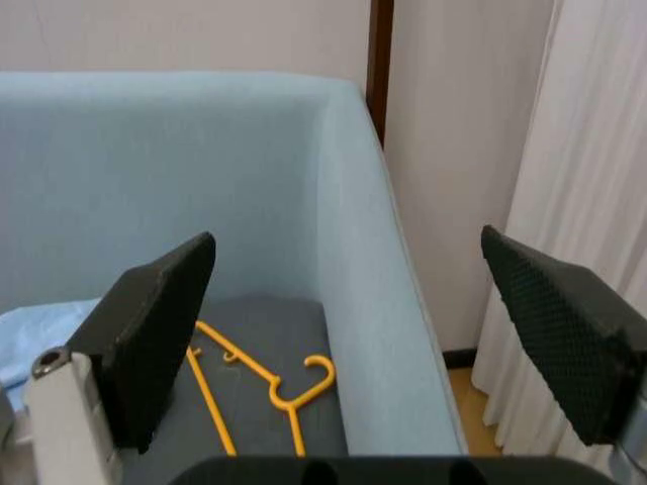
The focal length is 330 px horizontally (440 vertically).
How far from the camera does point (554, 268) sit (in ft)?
0.30

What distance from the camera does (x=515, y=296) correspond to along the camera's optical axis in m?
0.10

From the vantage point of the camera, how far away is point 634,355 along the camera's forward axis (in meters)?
0.07

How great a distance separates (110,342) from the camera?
0.07 metres

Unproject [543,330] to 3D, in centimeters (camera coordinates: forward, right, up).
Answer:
(8.9, 6.1, -1.8)

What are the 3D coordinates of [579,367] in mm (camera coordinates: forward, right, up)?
(77, 62, -22)

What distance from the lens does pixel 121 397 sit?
70 mm

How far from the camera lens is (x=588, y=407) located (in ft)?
0.25

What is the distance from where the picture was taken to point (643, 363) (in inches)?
2.64

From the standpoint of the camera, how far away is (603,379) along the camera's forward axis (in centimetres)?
7.1

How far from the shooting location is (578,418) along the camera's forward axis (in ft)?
0.26
